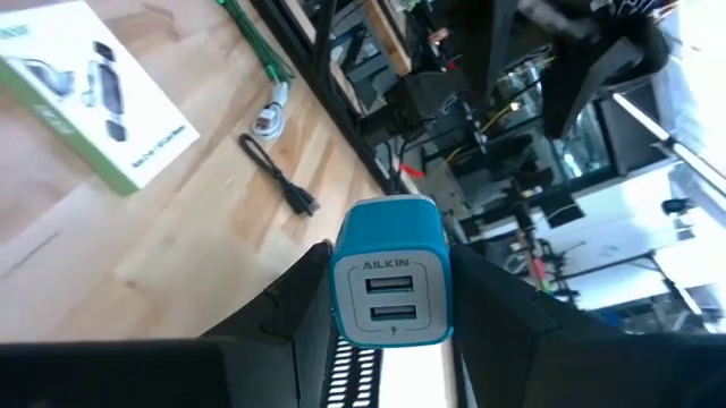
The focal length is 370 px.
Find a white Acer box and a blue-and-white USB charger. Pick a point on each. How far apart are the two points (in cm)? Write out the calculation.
White Acer box: pixel (72, 71), depth ≈ 22.4 cm
Blue-and-white USB charger: pixel (389, 264), depth ≈ 9.3 cm
Gap in the image plane ≈ 20.7 cm
Depth gap = 22.4 - 9.3 = 13.1 cm
Distance = √(gap in the image plane² + depth gap²) = √(20.7² + 13.1²) = 24.5 cm
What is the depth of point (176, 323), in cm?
23.8
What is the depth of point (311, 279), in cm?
8.0
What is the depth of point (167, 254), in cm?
25.1
